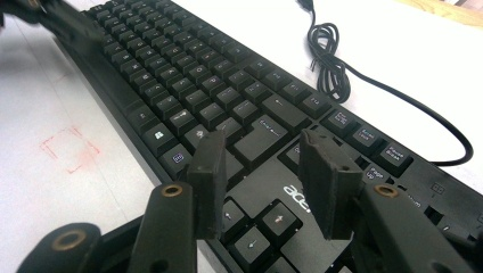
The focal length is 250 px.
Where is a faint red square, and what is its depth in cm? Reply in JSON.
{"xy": [68, 149], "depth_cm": 18.3}
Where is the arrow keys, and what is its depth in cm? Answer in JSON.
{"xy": [264, 224], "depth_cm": 12.7}
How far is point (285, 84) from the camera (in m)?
0.190
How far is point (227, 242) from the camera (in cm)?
12.5
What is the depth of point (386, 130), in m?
0.190
